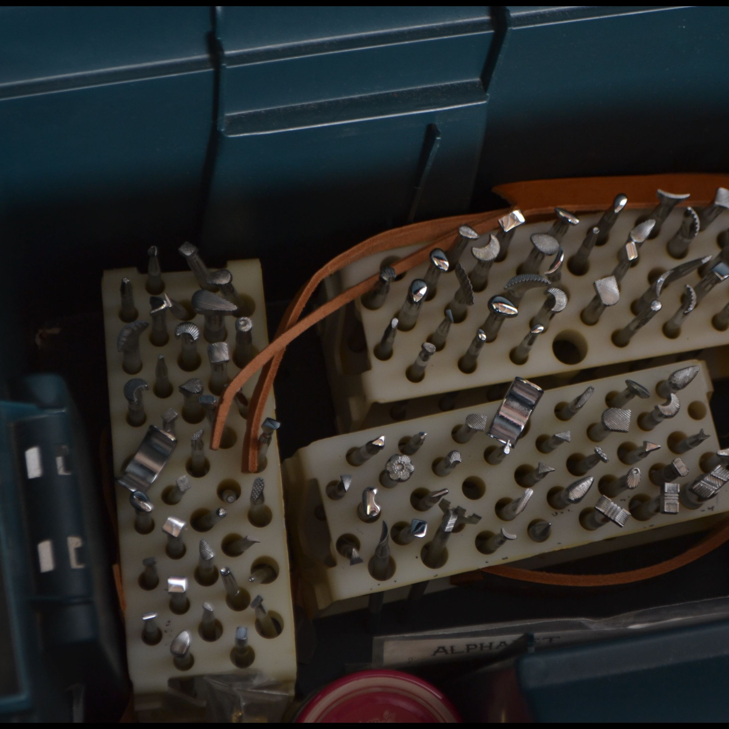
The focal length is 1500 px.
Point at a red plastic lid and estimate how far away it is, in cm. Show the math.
Position in the image: (379, 701)
Edges: (305, 705), (446, 698)
Span in the image = √((446 - 305)² + (705 - 698)²) = 141 px
Actual span ≈ 5.5 cm
Distance from the camera = focal length × actual span / span in the image = 1500 × 5.5 / 141 = 58.5 cm
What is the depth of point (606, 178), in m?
0.699
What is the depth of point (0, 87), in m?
0.570
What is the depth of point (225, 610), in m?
0.609
